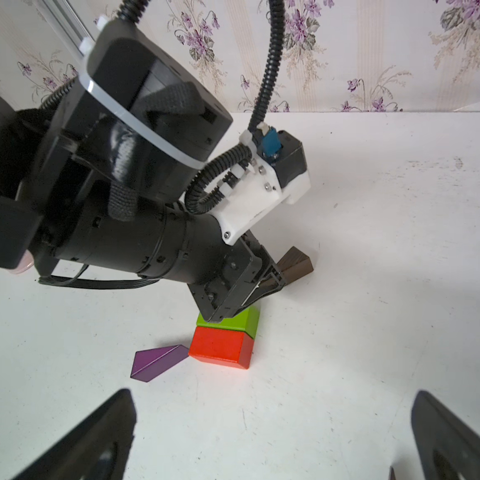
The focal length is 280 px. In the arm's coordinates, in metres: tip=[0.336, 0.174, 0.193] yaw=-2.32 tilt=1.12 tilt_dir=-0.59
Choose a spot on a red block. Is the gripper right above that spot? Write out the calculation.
Red block: pixel (220, 346)
Where the gripper would land: (333, 445)
Offset right in the picture ≈ -0.100 m
Offset up in the picture ≈ 0.078 m
Picture right, in the arm's axes = (cos(yaw), sin(yaw)) = (cos(-2.32), sin(-2.32)) = (-0.681, -0.732)
Picture up, in the arm's axes = (-sin(yaw), cos(yaw)) = (0.732, -0.681)
Move = offset right × picture right + offset up × picture up = -0.100 × (-0.681, -0.732) + 0.078 × (0.732, -0.681) = (0.125, 0.020) m
Goal = tip + move = (0.336, 0.174) + (0.125, 0.020) = (0.461, 0.194) m
Length of the move = √(0.125² + 0.020²) = 0.127 m
Lined up (within 0.02 m)? 0.127 ≥ 0.02, so no
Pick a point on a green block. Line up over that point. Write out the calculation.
Green block: pixel (245, 322)
Where the gripper would land: (333, 445)
Offset right in the picture ≈ -0.074 m
Offset up in the picture ≈ 0.098 m
Picture right, in the arm's axes = (cos(yaw), sin(yaw)) = (cos(-2.32), sin(-2.32)) = (-0.681, -0.732)
Picture up, in the arm's axes = (-sin(yaw), cos(yaw)) = (0.732, -0.681)
Move = offset right × picture right + offset up × picture up = -0.074 × (-0.681, -0.732) + 0.098 × (0.732, -0.681) = (0.122, -0.013) m
Goal = tip + move = (0.336, 0.174) + (0.122, -0.013) = (0.458, 0.161) m
Length of the move = √(0.122² + (-0.013)²) = 0.123 m
Lined up already (within 0.02 m)? 0.123 ≥ 0.02, so no
